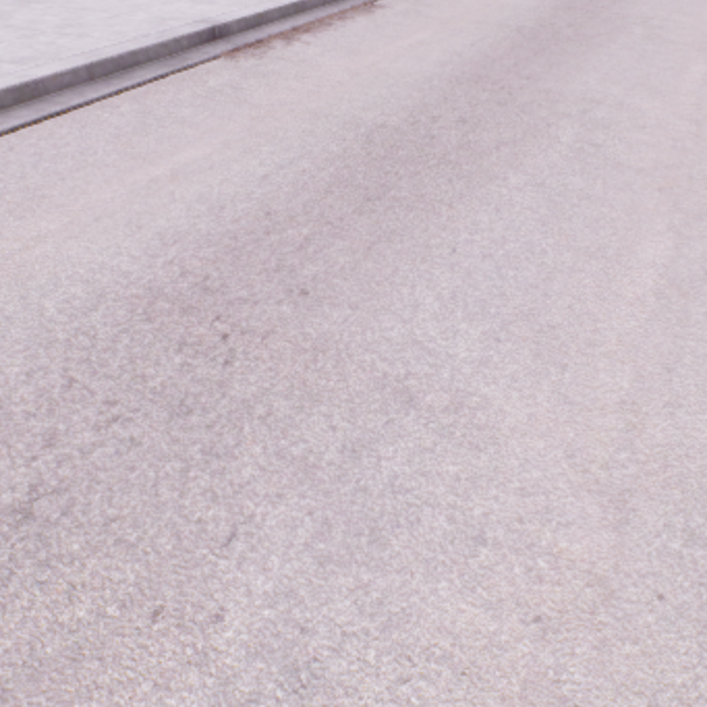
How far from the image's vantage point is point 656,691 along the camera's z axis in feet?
6.88

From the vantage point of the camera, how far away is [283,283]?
13.0 ft

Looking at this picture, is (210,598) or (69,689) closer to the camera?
(69,689)

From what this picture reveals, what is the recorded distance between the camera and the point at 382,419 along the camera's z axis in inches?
120

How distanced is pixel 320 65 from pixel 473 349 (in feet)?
18.6

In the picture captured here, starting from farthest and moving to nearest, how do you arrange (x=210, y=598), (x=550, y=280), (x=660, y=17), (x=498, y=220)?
1. (x=660, y=17)
2. (x=498, y=220)
3. (x=550, y=280)
4. (x=210, y=598)

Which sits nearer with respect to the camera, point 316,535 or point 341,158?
point 316,535

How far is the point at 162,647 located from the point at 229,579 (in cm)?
28

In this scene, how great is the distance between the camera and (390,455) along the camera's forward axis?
2876 mm

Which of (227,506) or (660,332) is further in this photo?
(660,332)

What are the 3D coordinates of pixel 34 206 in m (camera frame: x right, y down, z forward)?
(-2.26, -1.08, 4.83)

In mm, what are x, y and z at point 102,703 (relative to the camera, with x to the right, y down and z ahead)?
(-726, 1014, 2176)

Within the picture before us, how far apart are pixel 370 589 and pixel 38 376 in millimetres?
1969

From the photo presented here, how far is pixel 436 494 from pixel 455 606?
0.47 meters

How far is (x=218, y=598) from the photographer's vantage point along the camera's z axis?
2.42 m

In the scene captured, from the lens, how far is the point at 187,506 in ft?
8.92

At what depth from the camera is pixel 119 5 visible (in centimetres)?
949

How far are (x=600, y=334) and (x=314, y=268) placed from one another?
1723 mm

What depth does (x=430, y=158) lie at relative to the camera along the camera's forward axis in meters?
5.41

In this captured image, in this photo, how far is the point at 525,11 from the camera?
1039 centimetres

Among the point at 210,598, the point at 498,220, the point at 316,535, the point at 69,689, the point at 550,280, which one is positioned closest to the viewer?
the point at 69,689

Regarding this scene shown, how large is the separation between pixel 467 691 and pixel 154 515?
4.27ft

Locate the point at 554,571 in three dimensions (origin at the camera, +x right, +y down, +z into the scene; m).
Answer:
(0.73, 0.76, 2.42)
